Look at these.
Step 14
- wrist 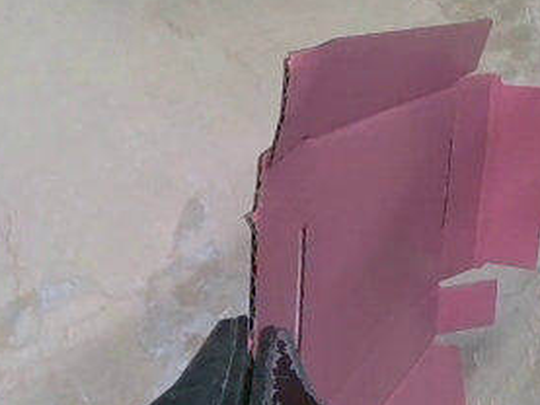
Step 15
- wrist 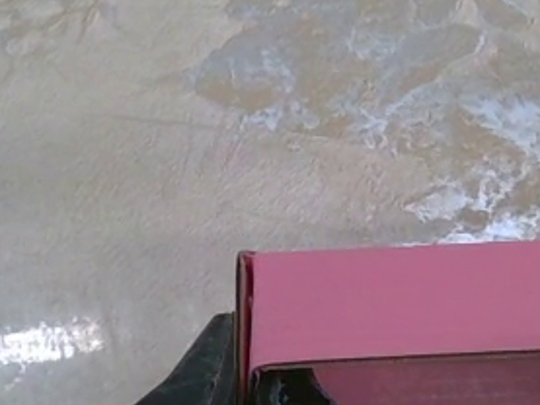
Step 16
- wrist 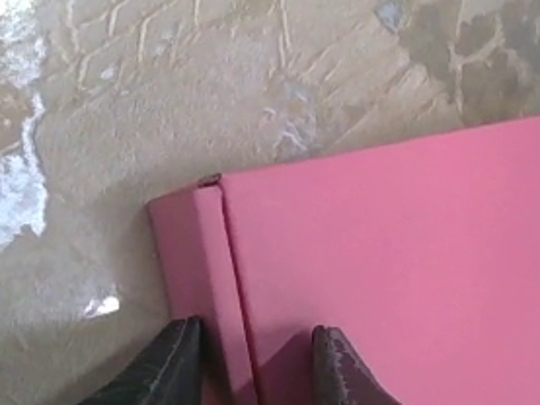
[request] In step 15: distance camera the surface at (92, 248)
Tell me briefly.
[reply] About 8 in from the camera.
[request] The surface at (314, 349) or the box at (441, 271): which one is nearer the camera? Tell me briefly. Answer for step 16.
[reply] the surface at (314, 349)
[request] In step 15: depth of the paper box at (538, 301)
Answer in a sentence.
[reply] It's roughly 4 in from the lens.
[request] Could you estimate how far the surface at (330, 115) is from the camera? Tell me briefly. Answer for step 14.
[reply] 7 in or so.
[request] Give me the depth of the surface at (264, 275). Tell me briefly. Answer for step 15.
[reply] Depth: 5 in.
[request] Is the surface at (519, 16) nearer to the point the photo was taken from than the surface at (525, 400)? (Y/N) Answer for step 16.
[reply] N
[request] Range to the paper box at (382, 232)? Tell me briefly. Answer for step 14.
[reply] 9 in, roughly.
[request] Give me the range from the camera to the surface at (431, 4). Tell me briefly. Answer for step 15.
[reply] Maybe 9 in.
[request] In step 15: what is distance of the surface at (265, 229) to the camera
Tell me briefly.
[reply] 8 in.
